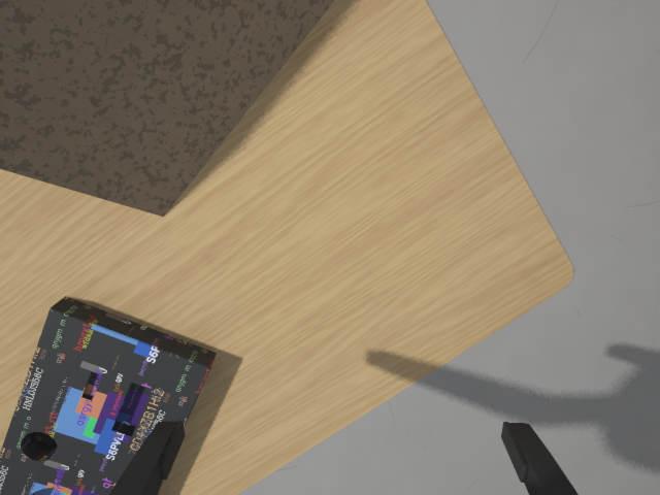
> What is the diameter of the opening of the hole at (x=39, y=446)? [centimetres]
1.7 centimetres.
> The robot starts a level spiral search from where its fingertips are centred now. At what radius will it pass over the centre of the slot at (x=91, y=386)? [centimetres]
11.4 centimetres.
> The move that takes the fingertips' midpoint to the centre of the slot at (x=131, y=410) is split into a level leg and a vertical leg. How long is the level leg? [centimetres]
10.2 centimetres.
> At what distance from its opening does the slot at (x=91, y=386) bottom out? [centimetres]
0.3 centimetres.
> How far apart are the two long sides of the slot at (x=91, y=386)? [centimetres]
0.5 centimetres.
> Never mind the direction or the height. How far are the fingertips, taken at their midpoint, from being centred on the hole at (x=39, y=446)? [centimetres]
15.2 centimetres.
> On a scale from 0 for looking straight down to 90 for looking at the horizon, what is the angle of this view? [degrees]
16°.
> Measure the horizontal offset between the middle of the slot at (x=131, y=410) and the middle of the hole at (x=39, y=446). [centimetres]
4.9 centimetres.
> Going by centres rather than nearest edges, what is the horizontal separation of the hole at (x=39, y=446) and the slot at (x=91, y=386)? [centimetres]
4.3 centimetres.
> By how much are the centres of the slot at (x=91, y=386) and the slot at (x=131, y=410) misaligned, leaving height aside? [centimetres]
2.2 centimetres.
